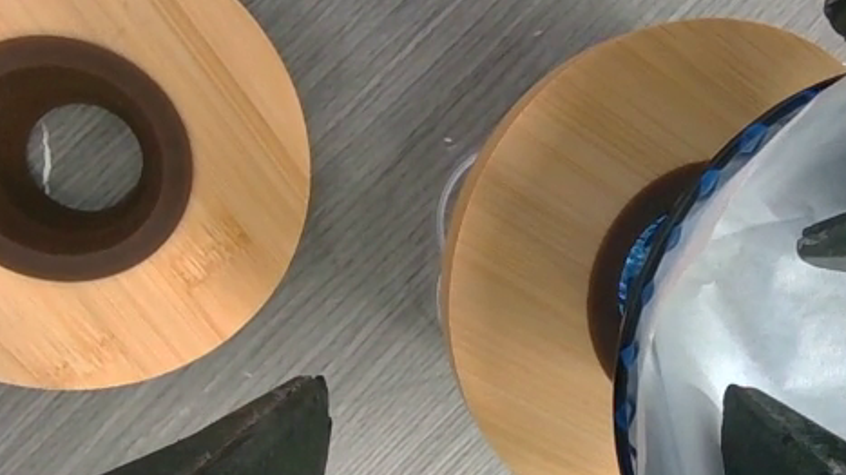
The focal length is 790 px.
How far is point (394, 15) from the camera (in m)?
0.23
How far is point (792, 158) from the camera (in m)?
0.12
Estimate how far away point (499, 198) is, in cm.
15.8
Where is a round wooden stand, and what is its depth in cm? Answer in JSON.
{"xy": [591, 156], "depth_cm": 16.2}
